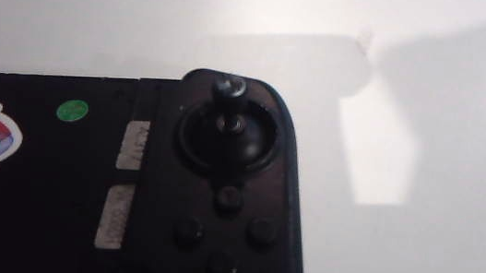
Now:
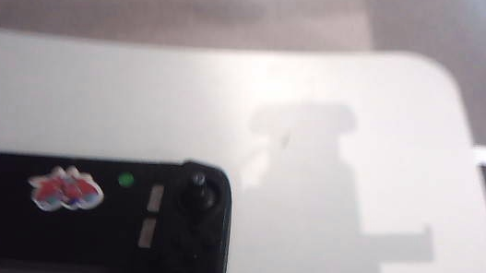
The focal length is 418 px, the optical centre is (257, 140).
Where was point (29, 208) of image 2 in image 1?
out of view
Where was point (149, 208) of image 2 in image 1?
[121, 165]
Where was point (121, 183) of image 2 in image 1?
[62, 116]
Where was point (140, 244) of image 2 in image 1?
[99, 242]
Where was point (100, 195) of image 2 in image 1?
[17, 139]
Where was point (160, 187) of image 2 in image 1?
[143, 125]
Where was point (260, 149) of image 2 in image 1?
[320, 56]
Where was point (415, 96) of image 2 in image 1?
out of view
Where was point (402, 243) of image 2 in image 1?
out of view
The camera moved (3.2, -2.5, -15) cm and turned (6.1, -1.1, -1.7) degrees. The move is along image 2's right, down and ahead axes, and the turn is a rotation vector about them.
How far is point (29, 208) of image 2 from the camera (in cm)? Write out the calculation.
In image 1: out of view, so can't triangulate
Depth by eye ≈ 27.8 cm
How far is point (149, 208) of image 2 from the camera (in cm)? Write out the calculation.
In image 1: (121, 165)
Lens distortion: small
With the camera's turn undone = (121, 165) rotated by (-6.1, 1.1, 1.7) degrees = (127, 206)
Shift in x = 127 − 149 = -22 px
Pixels from centre = 127 − 257 = -130 px
Depth = (focal length × move right − pixels from centre × move ahead) / shift = (418 × 3.2 − (-130) × (-15)) / (-22) = (1337.6 − 1950) / (-22) = -612.4 / (-22) = 27.8 cm
